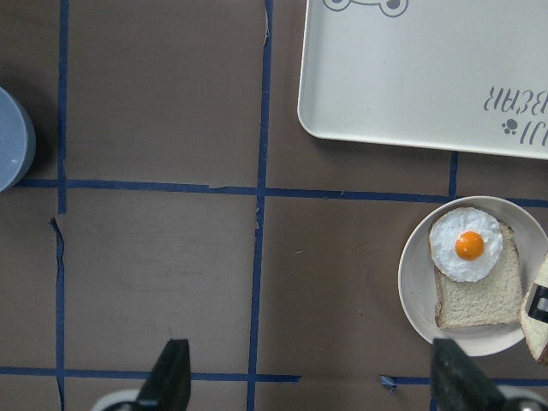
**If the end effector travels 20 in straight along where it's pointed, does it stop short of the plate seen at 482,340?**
no

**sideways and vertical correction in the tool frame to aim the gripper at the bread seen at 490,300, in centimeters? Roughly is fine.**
right: 26 cm, then down: 9 cm

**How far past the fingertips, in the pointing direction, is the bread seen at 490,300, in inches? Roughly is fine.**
13 in

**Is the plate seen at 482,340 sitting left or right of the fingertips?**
right

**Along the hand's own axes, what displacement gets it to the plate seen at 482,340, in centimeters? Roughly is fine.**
right: 25 cm, then down: 15 cm, then forward: 33 cm

